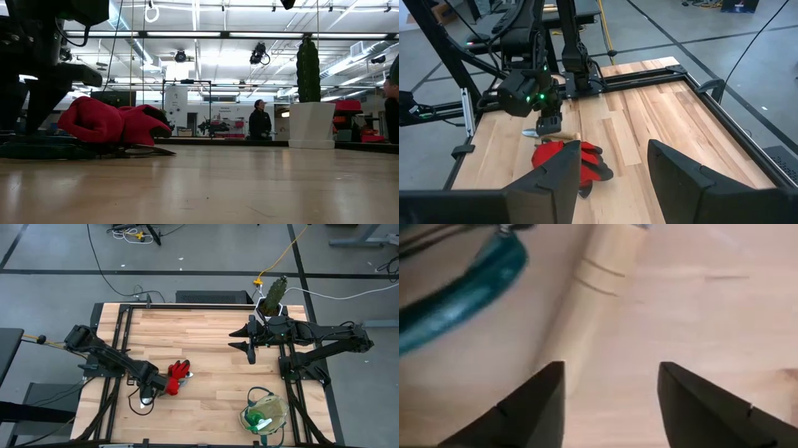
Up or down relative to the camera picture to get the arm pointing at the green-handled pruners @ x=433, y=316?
Up.
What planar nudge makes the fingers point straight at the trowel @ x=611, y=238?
Left: 0.0 inches / up: 1.6 inches.
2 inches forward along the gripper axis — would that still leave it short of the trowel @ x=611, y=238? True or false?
False.
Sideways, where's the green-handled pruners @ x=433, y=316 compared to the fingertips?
Left: 2.2 inches.
